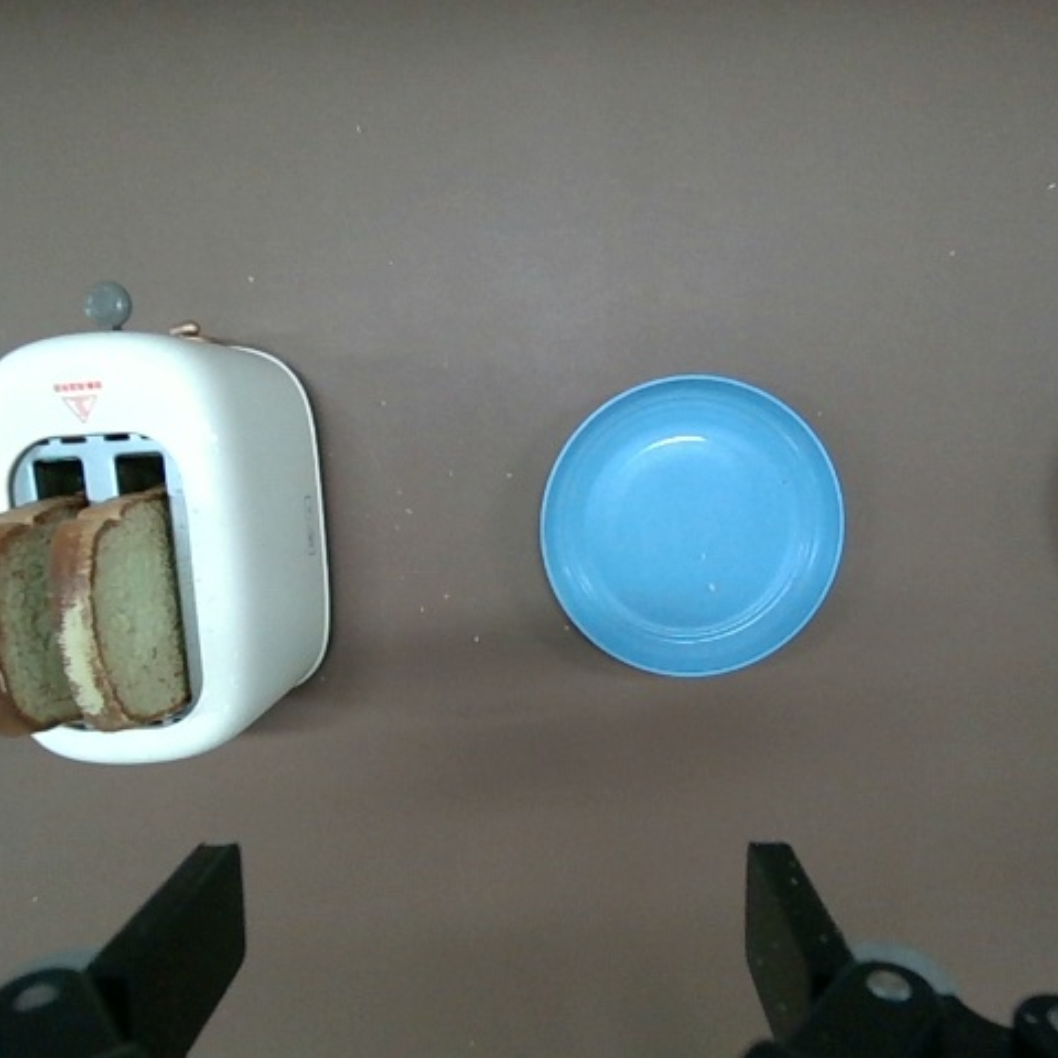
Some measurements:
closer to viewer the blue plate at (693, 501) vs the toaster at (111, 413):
the toaster
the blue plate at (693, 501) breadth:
20 cm
